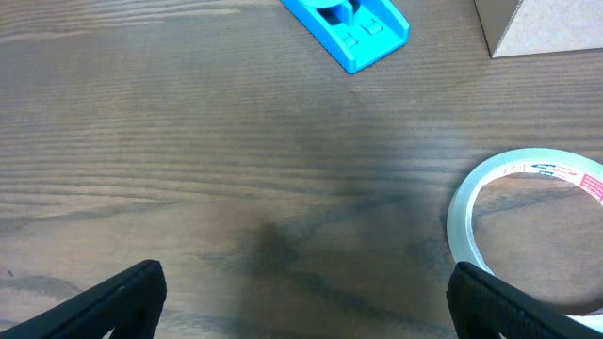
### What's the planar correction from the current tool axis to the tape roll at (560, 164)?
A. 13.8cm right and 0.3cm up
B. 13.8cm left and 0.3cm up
A

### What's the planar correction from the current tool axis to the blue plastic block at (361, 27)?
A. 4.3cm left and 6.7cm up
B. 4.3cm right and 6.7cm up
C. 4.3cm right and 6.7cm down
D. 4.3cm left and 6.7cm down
B

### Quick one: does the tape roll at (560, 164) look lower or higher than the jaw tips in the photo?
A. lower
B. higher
B

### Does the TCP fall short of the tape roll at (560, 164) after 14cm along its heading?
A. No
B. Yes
A

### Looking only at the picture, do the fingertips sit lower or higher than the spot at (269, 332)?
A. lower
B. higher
B

